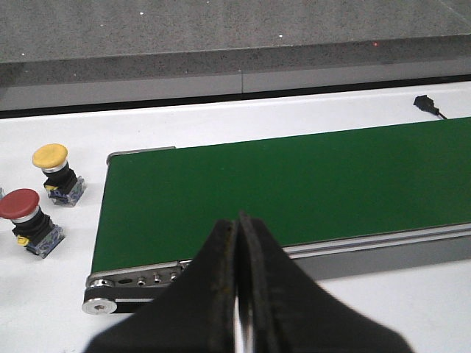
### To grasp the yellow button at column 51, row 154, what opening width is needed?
approx. 38 mm

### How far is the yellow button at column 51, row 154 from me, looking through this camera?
approx. 415 mm

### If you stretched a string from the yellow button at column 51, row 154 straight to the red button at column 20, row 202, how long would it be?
approx. 71 mm

